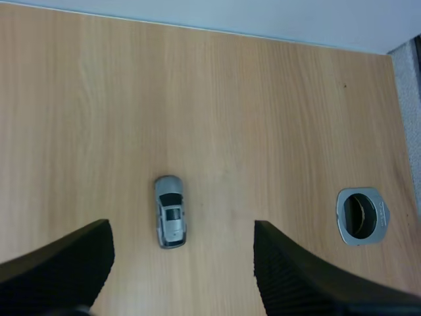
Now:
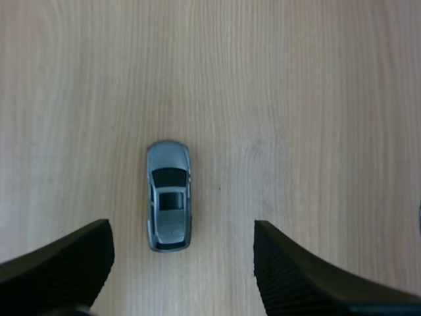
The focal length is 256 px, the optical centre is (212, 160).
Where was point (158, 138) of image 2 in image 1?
[159, 174]
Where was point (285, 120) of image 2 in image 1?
[242, 156]
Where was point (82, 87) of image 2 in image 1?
[108, 143]
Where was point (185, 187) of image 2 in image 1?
[181, 205]
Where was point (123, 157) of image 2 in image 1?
[138, 187]
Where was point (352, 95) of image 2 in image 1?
[285, 136]
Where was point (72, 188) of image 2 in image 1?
[104, 211]
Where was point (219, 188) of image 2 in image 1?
[201, 204]
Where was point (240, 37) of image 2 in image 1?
[209, 103]
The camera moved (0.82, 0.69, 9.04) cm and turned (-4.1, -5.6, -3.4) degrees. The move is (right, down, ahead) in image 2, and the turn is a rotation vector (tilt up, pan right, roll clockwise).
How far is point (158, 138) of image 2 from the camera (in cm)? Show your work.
Same point in image 1: (159, 174)
Lens distortion: small
Without the rotation = (159, 174) rotated by (4.1, 5.6, 3.4) degrees = (185, 153)
Shift in x = 185 - 158 = 27 px
Pixels from centre = 185 - 212 = -27 px
Depth = (focal length * move right - pixels from centre * move ahead) / shift = (256 * 0.82 - (-27) * 9.04) / 27 = (209.92 - (-244.08)) / 27 = 454 / 27 = 16.8 cm
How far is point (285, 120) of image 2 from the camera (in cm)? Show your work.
Same point in image 1: (242, 156)
Lens distortion: small
Without the rotation = (242, 156) rotated by (4.1, 5.6, 3.4) degrees = (269, 140)
Shift in y = 140 - 120 = 20 px
Pixels from centre = 140 - 160 = -20 px
Depth = (focal length * move down - pixels from centre * move ahead) / shift = (256 * 0.69 - (-20) * 9.04) / 20 = (176.64 - (-180.8)) / 20 = 357.44 / 20 = 17.9 cm
